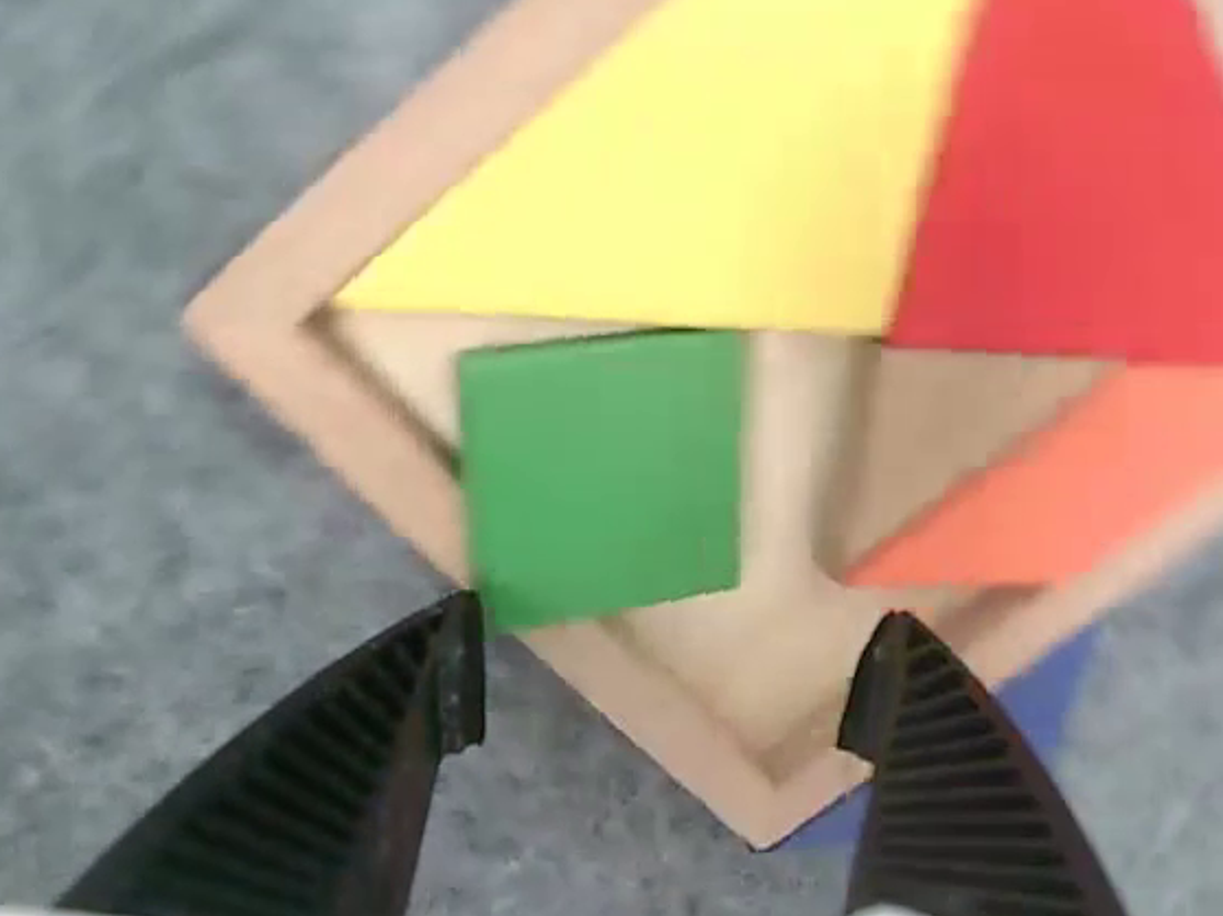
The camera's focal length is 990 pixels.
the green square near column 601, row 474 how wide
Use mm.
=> roughly 37 mm
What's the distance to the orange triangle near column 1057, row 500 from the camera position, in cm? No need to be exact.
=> roughly 14 cm
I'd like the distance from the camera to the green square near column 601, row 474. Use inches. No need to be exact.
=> roughly 5 in
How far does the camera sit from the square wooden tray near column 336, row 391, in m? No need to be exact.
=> roughly 0.12 m
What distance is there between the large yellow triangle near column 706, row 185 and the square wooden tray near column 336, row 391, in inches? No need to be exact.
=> roughly 2 in
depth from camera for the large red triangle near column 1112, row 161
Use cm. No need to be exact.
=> roughly 12 cm
